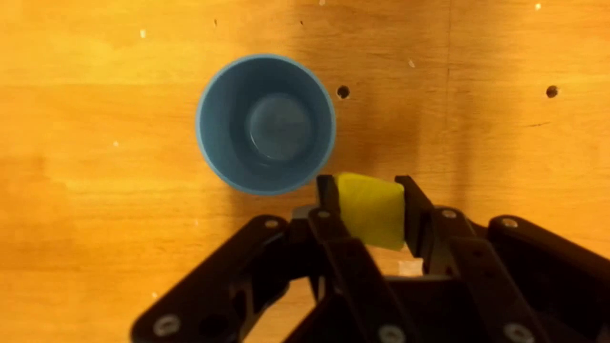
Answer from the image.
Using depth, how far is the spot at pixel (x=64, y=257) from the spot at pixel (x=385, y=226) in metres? 0.297
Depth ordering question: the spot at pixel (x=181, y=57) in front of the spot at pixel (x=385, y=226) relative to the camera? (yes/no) no
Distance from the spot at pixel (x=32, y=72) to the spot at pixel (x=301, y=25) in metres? 0.229
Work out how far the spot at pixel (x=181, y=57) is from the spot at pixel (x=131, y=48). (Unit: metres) 0.042
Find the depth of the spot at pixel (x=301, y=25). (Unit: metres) 0.281
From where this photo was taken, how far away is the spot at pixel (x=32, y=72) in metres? 0.294
